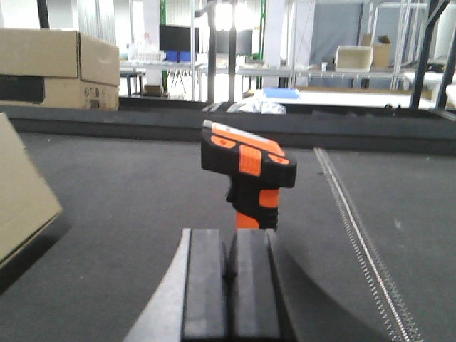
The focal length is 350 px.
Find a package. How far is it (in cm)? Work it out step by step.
Location: (43, 62)
Opposite edges: (57, 107), (60, 31)
Apparent size = √((60 - 57)² + (107 - 31)²) = 76 px
Real size ≈ 21.5 cm
Depth = focal length · real size / apparent size = 350 · 21.5 / 76 = 99.0 cm
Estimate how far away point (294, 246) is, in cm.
48.5
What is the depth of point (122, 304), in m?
0.372
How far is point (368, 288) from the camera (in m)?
0.401
